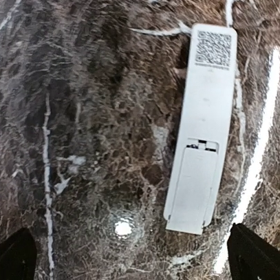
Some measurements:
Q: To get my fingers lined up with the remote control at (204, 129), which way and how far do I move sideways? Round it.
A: Should be 5 centimetres to the right.
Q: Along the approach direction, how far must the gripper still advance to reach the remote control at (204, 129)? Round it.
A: The remote control at (204, 129): 8 centimetres.
